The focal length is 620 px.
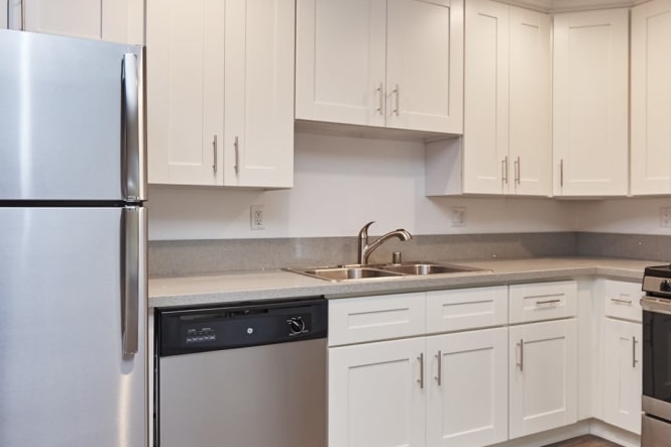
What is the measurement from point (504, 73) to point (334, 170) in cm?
106

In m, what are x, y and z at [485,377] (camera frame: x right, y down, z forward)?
(0.70, 0.71, 2.84)

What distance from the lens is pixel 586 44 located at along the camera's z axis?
3359 mm

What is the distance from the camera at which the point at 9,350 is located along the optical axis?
1.69 meters

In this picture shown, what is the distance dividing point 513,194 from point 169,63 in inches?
75.2

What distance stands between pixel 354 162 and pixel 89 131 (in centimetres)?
163

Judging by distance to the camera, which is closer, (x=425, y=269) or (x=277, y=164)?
(x=277, y=164)

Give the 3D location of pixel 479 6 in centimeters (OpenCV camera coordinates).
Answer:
(76, -114, 317)

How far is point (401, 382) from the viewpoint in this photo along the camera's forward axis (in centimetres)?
261

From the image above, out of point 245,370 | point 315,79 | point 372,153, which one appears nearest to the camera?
point 245,370

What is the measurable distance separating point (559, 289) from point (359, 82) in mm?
1422

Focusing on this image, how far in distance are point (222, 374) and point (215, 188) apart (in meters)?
0.87

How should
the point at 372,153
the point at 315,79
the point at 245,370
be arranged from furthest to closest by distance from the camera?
the point at 372,153 > the point at 315,79 > the point at 245,370

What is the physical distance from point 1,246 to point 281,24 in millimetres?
1477

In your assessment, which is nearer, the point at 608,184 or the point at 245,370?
the point at 245,370

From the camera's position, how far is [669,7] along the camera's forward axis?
3074mm

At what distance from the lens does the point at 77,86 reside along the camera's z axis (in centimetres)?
177

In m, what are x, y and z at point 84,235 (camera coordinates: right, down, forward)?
(-0.71, 0.03, 1.77)

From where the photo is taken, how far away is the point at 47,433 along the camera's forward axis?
5.72 ft

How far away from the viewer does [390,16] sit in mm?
2900

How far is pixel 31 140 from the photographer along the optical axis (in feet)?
5.62

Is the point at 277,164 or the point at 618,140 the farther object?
the point at 618,140

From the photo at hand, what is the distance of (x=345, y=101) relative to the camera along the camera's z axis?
2788 millimetres
